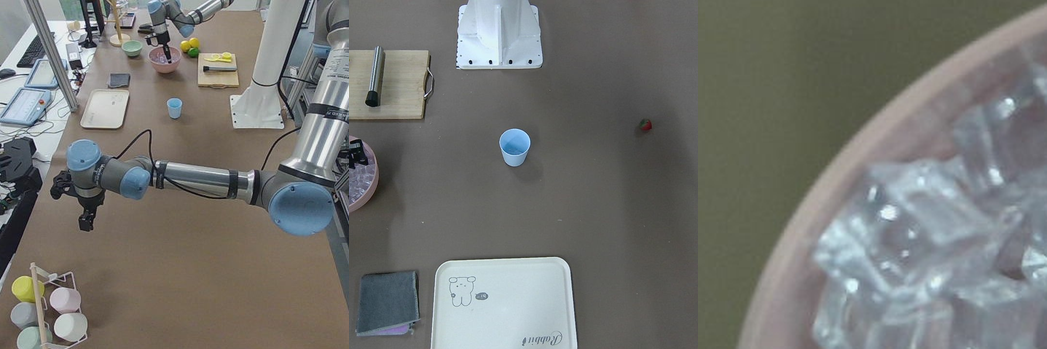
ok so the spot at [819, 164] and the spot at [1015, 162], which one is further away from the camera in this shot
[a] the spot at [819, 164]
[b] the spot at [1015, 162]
[a]
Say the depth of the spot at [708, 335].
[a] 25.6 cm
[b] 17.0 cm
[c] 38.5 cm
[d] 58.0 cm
[a]
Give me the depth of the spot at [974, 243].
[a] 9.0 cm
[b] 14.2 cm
[b]
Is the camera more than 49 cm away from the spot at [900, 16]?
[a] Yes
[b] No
[b]
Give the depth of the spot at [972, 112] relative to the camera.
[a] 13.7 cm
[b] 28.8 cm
[a]
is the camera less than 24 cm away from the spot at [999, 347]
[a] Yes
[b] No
[a]
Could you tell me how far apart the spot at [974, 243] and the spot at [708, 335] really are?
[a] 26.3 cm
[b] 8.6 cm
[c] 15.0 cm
[c]
